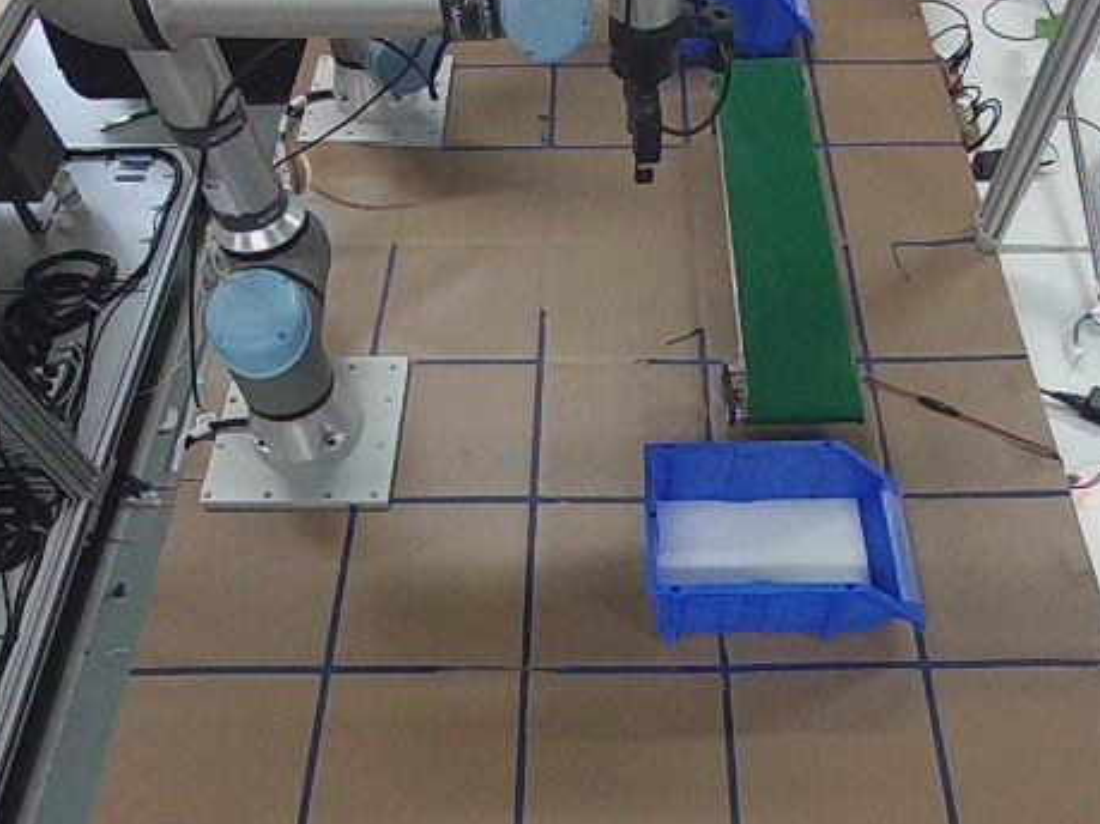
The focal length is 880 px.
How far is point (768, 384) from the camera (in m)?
1.184
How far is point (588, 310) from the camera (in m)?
1.346
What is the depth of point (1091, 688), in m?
1.041
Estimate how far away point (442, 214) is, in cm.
145.5
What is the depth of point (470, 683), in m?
1.055
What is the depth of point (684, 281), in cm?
137.2
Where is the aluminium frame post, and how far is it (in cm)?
(1074, 49), 112.4 cm
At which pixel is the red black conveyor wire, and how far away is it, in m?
(931, 403), 1.255 m
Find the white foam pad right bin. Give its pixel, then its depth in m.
(696, 540), 1.112 m
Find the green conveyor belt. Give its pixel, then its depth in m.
(796, 355), 1.213 m
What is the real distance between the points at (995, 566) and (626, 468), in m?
0.492
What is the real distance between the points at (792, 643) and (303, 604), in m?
0.610
